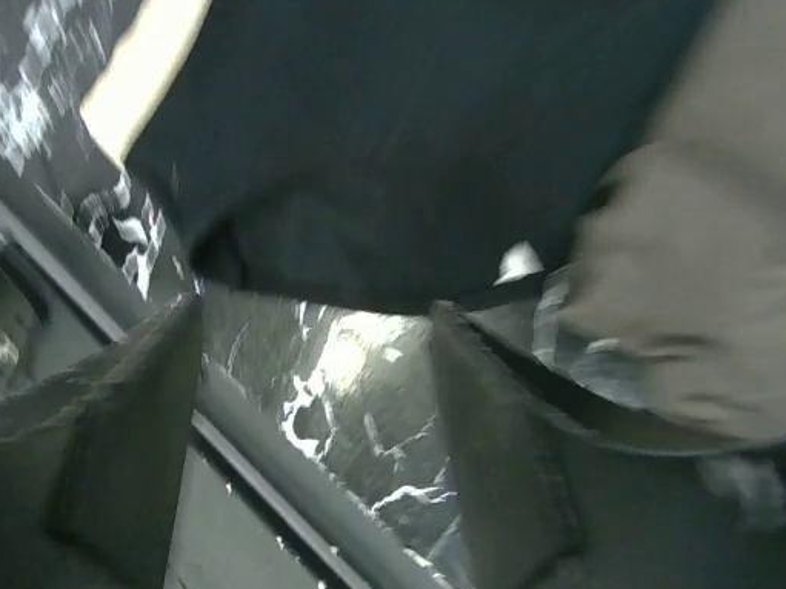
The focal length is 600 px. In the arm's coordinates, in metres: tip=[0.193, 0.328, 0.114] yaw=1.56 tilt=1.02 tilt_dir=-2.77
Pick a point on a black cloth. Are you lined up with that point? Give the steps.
Black cloth: at (437, 45)
Going straight down, the gripper lands at: (449, 295)
Offset right in the image ≈ -0.001 m
Offset up in the image ≈ 0.096 m
Image right, in the arm's axes = (cos(yaw), sin(yaw)) = (cos(1.56), sin(1.56)) = (0.011, 1.000)
Image up, in the arm's axes = (-sin(yaw), cos(yaw)) = (-1.000, 0.011)
Move = offset right × image right + offset up × image up = -0.001 × (0.011, 1.000) + 0.096 × (-1.000, 0.011) = (-0.096, 0.000) m
New position = tip + move = (0.193, 0.328) + (-0.096, 0.000) = (0.097, 0.328) m
Length of the move = √((-0.096)² + 0.000²) = 0.096 m
Lined up (within 0.02 m)? 0.096 ≥ 0.02, so no
